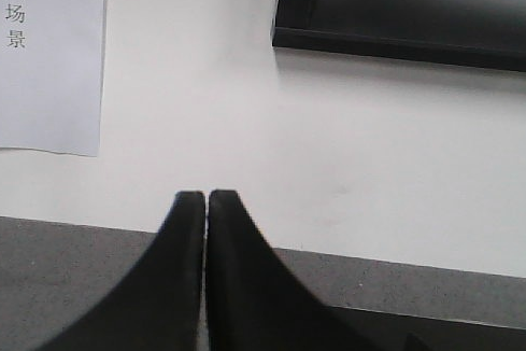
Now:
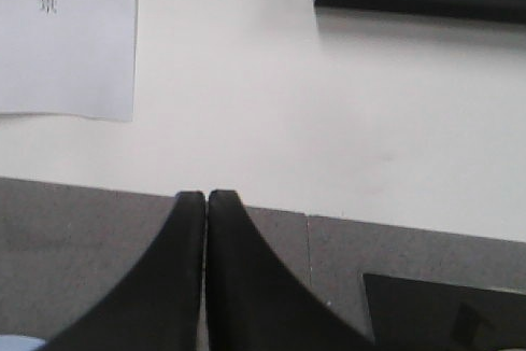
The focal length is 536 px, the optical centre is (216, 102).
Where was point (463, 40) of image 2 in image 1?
[412, 78]
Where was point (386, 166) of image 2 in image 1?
[345, 198]
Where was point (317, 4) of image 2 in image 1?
[275, 45]
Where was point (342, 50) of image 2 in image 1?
[301, 87]
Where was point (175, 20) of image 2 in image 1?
[141, 58]
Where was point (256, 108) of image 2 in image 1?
[220, 142]
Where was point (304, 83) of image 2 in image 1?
[266, 118]
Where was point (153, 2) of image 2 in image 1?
[119, 41]
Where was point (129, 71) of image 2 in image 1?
[95, 107]
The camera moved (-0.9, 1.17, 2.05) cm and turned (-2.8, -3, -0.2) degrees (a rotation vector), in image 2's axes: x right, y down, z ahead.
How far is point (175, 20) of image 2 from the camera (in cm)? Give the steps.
Match in image 1: (141, 58)
Lens distortion: small
With the camera's turn undone = (141, 58) rotated by (2.8, 3, 0.2) degrees = (169, 32)
Parallax in y = 32 - 20 = 12 px
Pixels from centre = 32 - 102 = -70 px
Depth = (focal length * move down - pixels from centre * move ahead) / parallax = (536 * 1.17 - (-70) * 2.05) / 12 = (627.12 - (-143.5)) / 12 = 770.62 / 12 = 64.2 cm
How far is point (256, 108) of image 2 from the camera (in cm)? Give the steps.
Match in image 1: (220, 142)
Lens distortion: small
With the camera's turn undone = (220, 142) rotated by (2.8, 3, 0.2) degrees = (248, 116)
Parallax in x = 248 - 256 = -8 px, too small to triangulate
Depth ~ 68.6 cm
